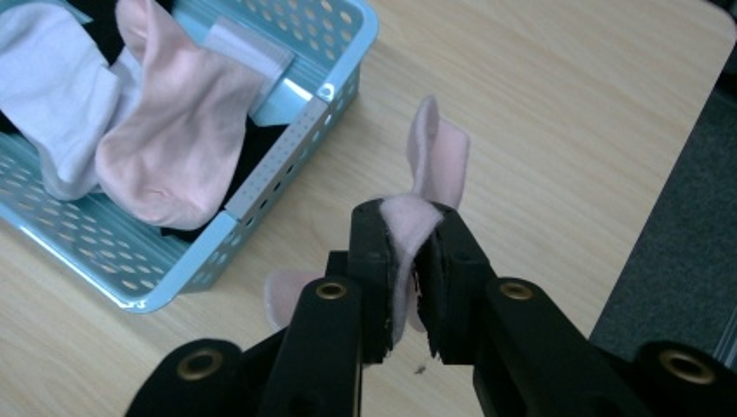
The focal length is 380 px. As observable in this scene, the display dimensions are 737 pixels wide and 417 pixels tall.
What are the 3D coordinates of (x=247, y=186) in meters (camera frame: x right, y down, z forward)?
(-0.062, -0.011, 0.195)

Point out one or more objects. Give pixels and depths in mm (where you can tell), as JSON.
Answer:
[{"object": "small pink sock", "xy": [435, 165]}, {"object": "light blue perforated basket", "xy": [287, 160], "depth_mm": 202}]

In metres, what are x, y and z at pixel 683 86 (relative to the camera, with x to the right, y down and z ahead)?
(0.258, -0.100, 0.307)

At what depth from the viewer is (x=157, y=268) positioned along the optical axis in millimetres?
248

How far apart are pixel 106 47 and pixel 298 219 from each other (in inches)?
7.84

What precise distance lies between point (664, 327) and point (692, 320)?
72 millimetres

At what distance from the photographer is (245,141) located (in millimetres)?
276

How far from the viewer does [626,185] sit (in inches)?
11.29

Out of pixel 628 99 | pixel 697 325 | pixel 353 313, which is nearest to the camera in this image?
pixel 353 313

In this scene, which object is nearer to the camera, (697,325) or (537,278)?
(537,278)

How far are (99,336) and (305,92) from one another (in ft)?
0.74

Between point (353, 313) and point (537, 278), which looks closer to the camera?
point (353, 313)

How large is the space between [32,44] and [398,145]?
29.8 cm

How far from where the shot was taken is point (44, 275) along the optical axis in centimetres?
26.3

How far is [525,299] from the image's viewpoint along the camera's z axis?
68 millimetres

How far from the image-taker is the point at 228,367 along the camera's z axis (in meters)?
0.06

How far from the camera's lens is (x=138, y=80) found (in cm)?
27.2

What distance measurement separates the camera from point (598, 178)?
288 millimetres
